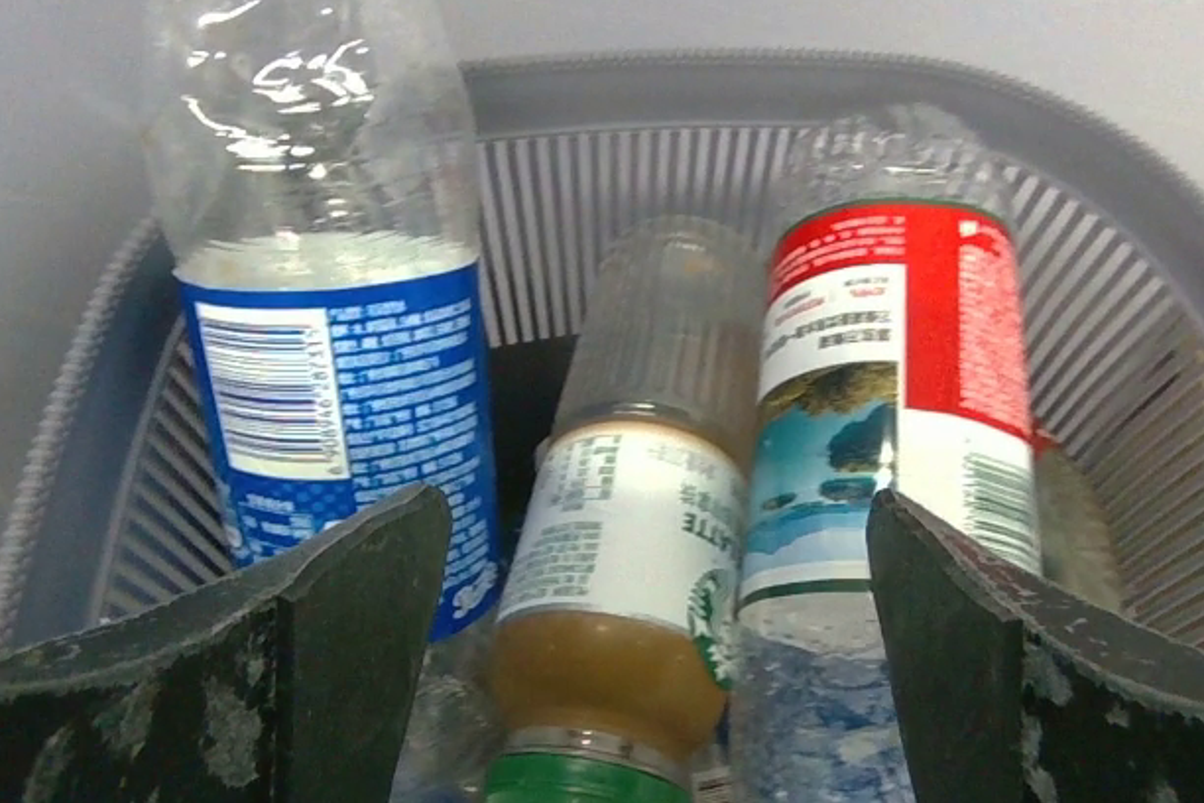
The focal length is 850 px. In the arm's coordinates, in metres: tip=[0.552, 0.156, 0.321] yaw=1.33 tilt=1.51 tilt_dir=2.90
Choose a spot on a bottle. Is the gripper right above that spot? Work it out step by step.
Bottle: pixel (614, 628)
Going straight down, the gripper lands at: (648, 576)
Error right in the image: about -0.007 m
Error up in the image: about -0.011 m
Image right, in the arm's axes = (cos(yaw), sin(yaw)) = (cos(1.33), sin(1.33)) = (0.238, 0.971)
Image up, in the arm's axes = (-sin(yaw), cos(yaw)) = (-0.971, 0.238)
Move = error right * image right + error up * image up = -0.007 * (0.238, 0.971) + (-0.011) * (-0.971, 0.238) = (0.009, -0.009) m
Goal = tip + move = (0.552, 0.156) + (0.009, -0.009) = (0.561, 0.147) m
Distance to move = sqrt(0.009^2 + (-0.009)^2) = 0.013 m
Lined up (within 0.02 m)? 0.013 < 0.02, so yes
